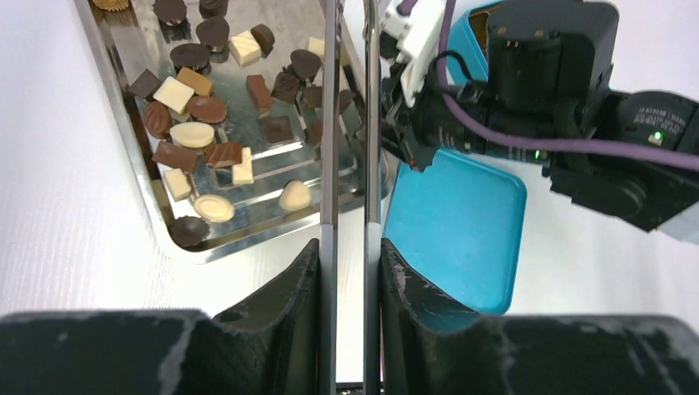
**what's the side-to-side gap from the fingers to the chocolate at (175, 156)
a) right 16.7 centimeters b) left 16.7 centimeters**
b)

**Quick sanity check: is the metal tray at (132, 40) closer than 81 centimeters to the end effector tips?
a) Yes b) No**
a)

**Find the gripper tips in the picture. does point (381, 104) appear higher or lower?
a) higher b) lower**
a)

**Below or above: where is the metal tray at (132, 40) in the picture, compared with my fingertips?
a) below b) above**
b)

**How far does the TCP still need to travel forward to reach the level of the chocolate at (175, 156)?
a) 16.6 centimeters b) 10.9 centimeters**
a)

